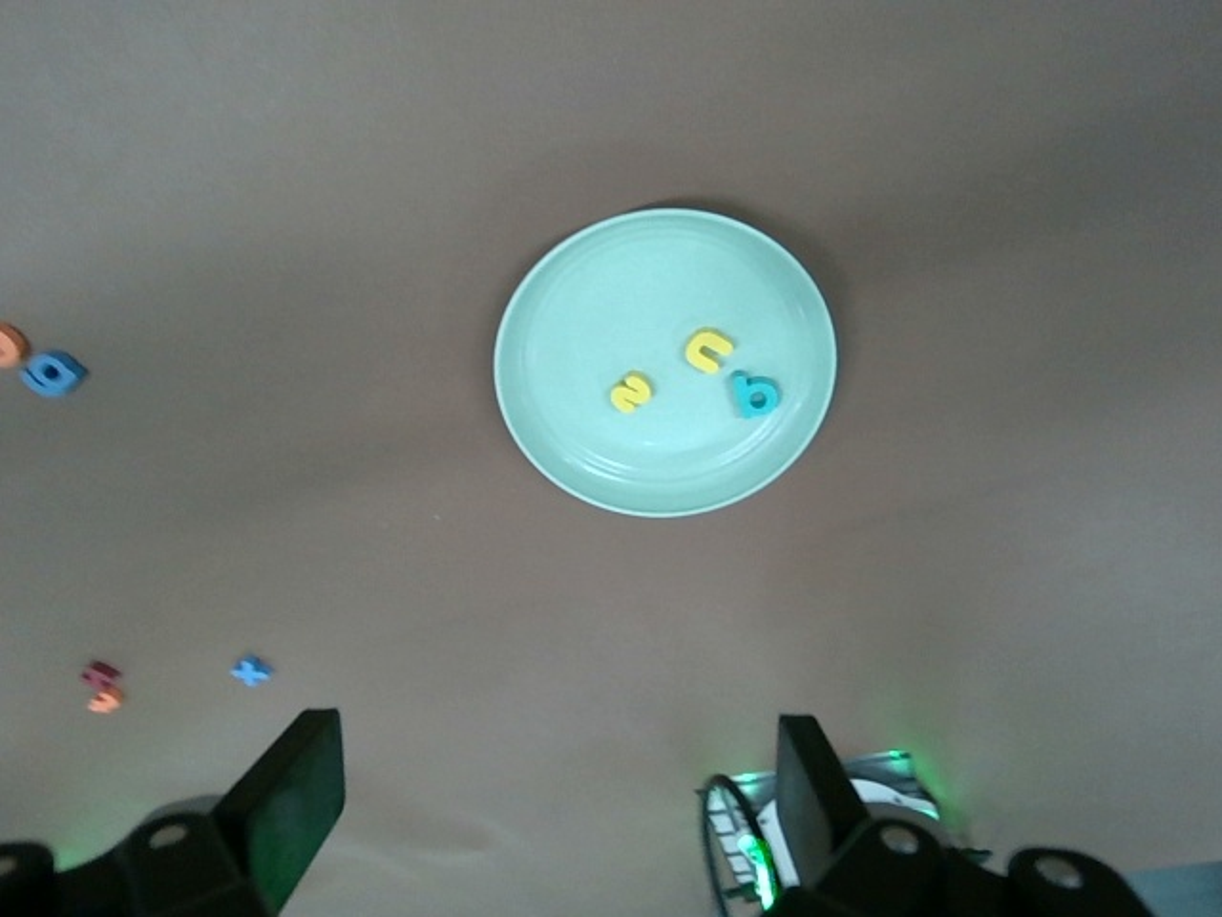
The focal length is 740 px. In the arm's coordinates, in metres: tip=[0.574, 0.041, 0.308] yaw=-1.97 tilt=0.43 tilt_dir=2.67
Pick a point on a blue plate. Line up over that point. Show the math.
Blue plate: at (613, 304)
Going straight down, the gripper lands at: (607, 289)
Offset right in the picture ≈ 0.003 m
Offset up in the picture ≈ -0.010 m
Picture right, in the arm's axes = (cos(yaw), sin(yaw)) = (cos(-1.97), sin(-1.97)) = (-0.389, -0.921)
Picture up, in the arm's axes = (-sin(yaw), cos(yaw)) = (0.921, -0.389)
Move = offset right × picture right + offset up × picture up = 0.003 × (-0.389, -0.921) + (-0.010) × (0.921, -0.389) = (-0.010, 0.001) m
Goal = tip + move = (0.574, 0.041) + (-0.010, 0.001) = (0.564, 0.042) m
Length of the move = √((-0.010)² + 0.001²) = 0.010 m
Lined up already (within 0.02 m)? 0.010 < 0.02, so yes
